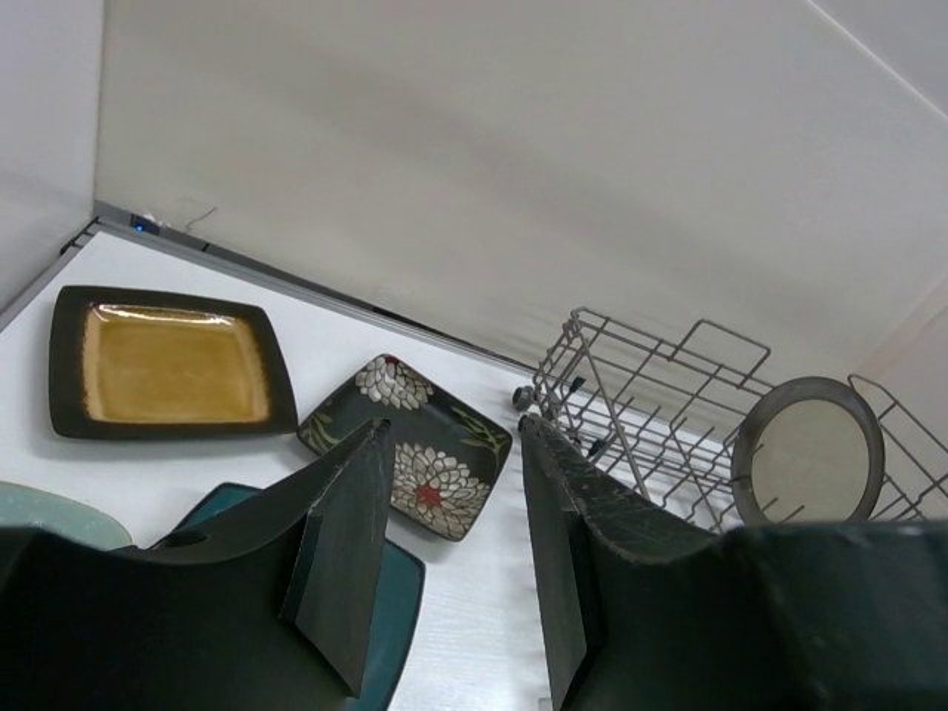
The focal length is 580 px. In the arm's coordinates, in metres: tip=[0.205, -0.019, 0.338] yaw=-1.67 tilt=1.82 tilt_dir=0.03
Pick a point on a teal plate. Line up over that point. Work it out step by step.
Teal plate: at (403, 571)
Going straight down, the gripper lands: below the image
Error right in the image ≈ 0.085 m
Error up in the image ≈ 0.173 m
Image right, in the arm's axes = (cos(yaw), sin(yaw)) = (cos(-1.67), sin(-1.67)) = (-0.099, -0.995)
Image up, in the arm's axes = (-sin(yaw), cos(yaw)) = (0.995, -0.099)
Move = error right × image right + error up × image up = 0.085 × (-0.099, -0.995) + 0.173 × (0.995, -0.099) = (0.164, -0.102) m
New position = tip + move = (0.205, -0.019) + (0.164, -0.102) = (0.369, -0.121) m
Length of the move = √(0.164² + (-0.102)²) = 0.193 m
Lined up to begin with (within 0.02 m)? 0.193 ≥ 0.02, so no
